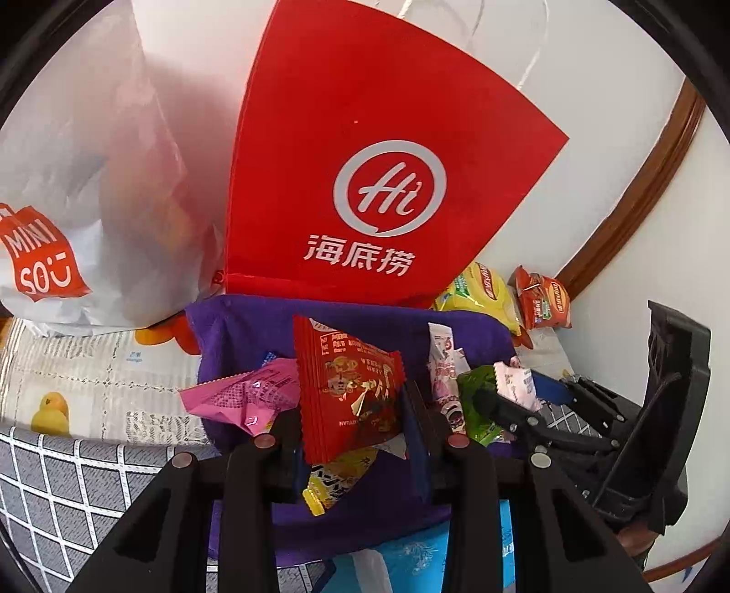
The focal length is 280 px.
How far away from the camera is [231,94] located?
0.555 ft

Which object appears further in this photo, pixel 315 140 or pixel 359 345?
pixel 315 140

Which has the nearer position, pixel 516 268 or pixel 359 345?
pixel 359 345

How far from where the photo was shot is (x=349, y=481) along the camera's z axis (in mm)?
169

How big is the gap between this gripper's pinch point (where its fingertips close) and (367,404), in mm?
37

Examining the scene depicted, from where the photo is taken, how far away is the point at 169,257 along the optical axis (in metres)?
0.17

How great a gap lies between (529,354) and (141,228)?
0.52 meters

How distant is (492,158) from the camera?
0.17m

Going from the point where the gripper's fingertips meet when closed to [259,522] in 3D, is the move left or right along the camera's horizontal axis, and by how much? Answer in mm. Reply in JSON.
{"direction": "left", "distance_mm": 21}

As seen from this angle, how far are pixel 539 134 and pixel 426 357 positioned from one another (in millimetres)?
246

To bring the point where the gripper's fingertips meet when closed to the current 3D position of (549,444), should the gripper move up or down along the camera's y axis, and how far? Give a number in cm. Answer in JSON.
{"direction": "down", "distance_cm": 3.6}

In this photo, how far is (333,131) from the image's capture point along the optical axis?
142 millimetres

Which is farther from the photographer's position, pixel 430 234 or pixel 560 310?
pixel 560 310

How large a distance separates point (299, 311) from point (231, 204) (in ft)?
0.38

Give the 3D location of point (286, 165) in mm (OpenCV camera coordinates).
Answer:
(-47, -96, 155)

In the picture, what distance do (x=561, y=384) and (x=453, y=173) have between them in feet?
0.60

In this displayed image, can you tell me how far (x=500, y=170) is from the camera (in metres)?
0.17

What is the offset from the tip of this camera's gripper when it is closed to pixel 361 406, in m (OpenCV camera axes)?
(0.001, -0.004, -0.038)

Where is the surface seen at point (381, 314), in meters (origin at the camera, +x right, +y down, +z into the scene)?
(0.022, -0.002, 0.284)

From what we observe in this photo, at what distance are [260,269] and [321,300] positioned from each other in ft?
0.22

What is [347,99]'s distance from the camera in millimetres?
125

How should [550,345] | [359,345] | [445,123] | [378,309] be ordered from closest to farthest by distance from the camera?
[359,345] → [445,123] → [378,309] → [550,345]

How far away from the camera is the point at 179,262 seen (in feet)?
0.62

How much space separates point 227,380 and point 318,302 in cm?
12.6

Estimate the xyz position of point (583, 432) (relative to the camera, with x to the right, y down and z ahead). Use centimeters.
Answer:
(38.8, 20.1, 34.0)

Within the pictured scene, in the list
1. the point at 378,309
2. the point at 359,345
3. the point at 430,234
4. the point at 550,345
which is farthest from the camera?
the point at 550,345

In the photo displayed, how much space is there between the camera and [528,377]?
174 mm
